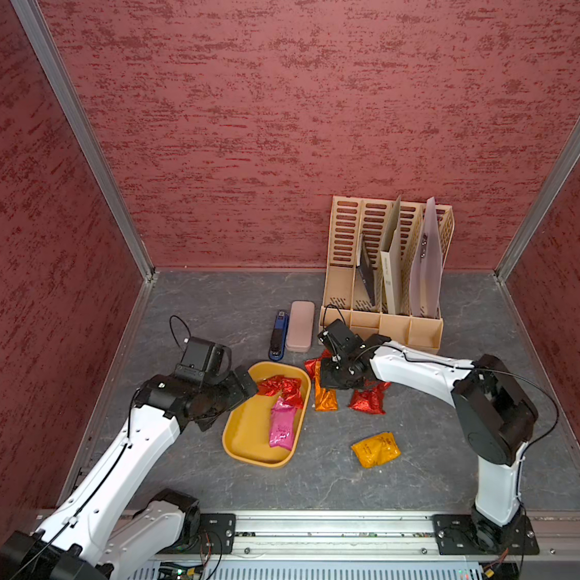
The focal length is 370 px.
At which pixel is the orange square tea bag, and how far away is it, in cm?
(376, 450), 84.0 cm
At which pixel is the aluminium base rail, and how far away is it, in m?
(336, 535), 0.770 m
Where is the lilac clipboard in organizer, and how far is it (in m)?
(425, 287), 1.189 m
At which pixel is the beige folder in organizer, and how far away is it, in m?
(391, 275), 0.918 m
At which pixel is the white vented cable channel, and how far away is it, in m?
(256, 573), 0.716 m
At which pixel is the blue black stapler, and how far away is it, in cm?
(275, 352), 102.0 cm
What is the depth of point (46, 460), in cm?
79.8
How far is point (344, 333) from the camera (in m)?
0.757
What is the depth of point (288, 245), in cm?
119.5
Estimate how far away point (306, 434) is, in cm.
89.2
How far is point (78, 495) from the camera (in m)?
0.430
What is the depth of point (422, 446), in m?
0.879
